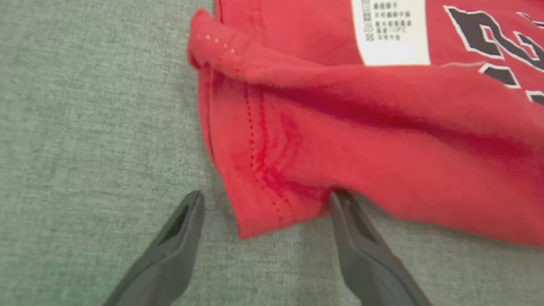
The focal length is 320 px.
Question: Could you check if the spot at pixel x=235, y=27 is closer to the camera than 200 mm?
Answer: Yes

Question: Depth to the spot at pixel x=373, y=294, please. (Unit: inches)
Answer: 2.8 in

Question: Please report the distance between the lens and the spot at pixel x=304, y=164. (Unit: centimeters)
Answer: 10.0 cm

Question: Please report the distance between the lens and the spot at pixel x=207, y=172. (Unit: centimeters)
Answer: 10.1 cm

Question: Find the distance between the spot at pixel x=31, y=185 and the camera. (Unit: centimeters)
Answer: 8.4 cm

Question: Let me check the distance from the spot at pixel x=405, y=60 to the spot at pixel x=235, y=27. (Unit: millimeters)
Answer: 64 mm

